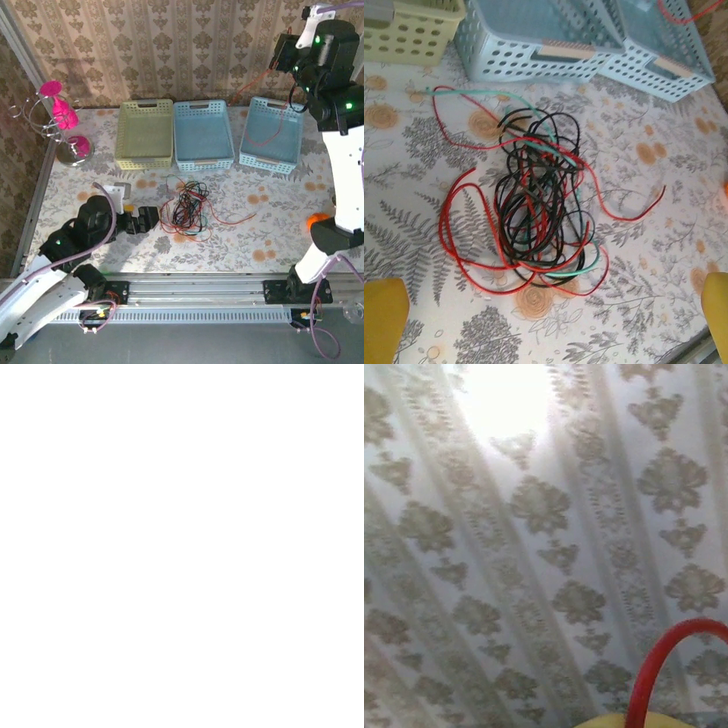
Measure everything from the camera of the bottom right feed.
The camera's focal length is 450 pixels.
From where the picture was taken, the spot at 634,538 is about 18.8 in away.
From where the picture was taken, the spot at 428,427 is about 18.5 in away.
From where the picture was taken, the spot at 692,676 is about 22.5 in away.
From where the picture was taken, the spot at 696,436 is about 15.8 in away.
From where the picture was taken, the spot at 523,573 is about 21.4 in away.
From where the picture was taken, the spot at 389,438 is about 19.3 in away.
